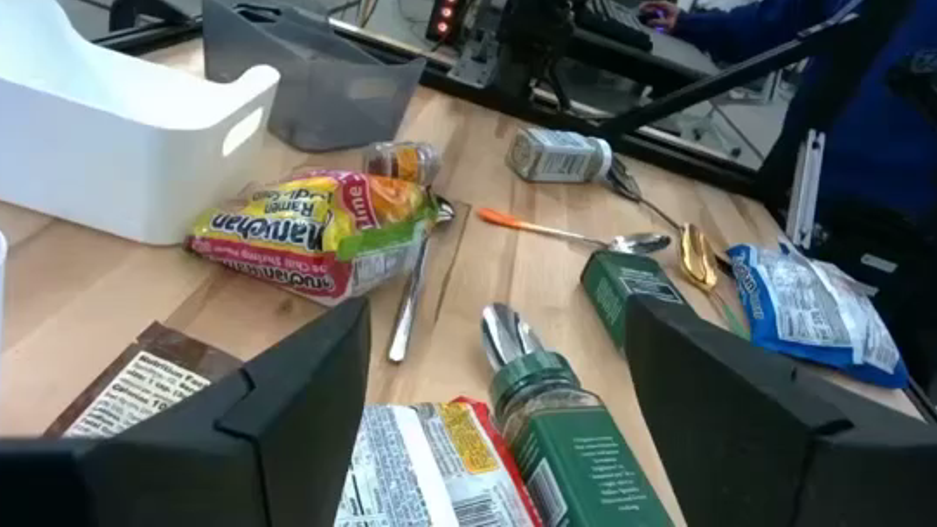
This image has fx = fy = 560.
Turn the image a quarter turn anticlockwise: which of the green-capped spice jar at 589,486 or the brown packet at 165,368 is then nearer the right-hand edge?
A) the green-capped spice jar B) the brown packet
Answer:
A
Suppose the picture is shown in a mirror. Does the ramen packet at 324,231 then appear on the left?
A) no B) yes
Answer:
A
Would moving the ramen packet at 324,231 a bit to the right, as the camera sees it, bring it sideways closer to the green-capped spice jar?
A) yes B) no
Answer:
A
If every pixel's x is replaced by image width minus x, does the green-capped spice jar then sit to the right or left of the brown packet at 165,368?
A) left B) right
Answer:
A
